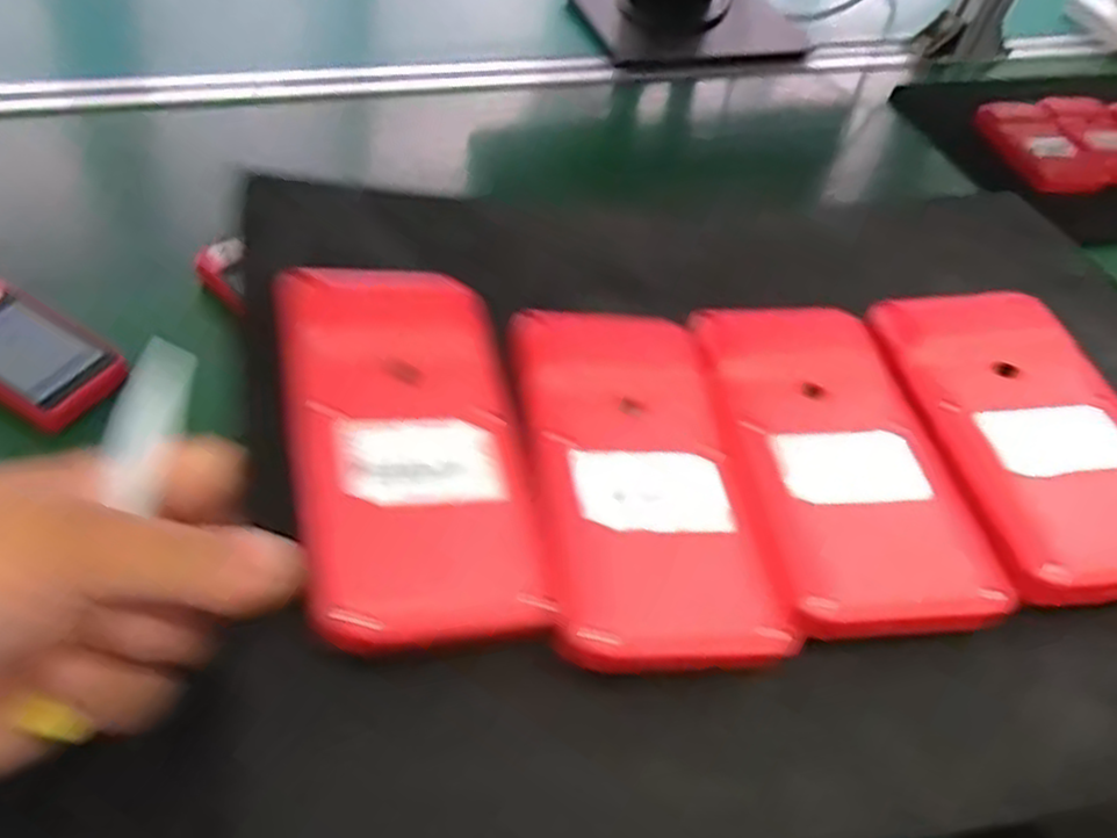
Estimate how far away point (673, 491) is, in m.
0.260
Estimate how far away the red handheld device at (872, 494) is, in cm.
27.7
